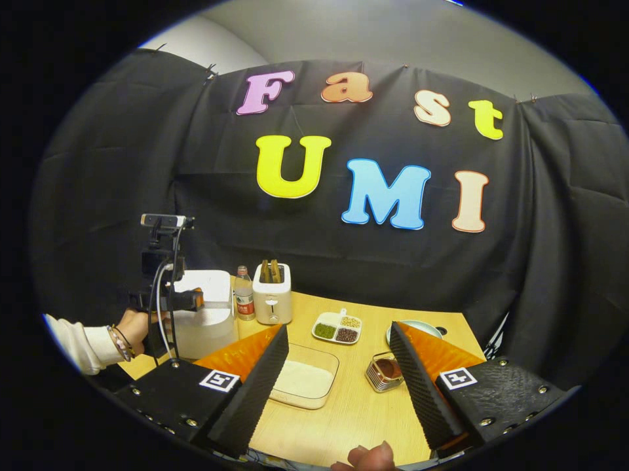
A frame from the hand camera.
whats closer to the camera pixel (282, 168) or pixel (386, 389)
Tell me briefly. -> Pixel (386, 389) is the nearer one.
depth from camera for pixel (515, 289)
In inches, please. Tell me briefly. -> I'd say 23.9 inches.
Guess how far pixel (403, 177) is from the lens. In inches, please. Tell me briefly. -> About 29.5 inches from the camera.
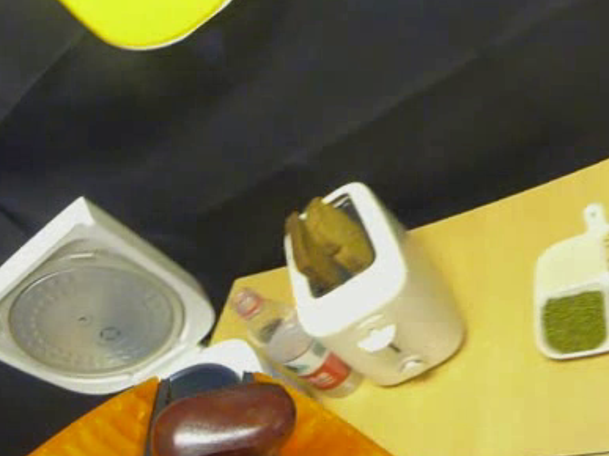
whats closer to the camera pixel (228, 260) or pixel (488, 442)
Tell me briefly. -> Pixel (488, 442) is the nearer one.
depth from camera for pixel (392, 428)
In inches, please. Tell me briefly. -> I'd say 19.6 inches.
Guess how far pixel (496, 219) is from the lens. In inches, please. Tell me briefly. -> About 24.4 inches from the camera.
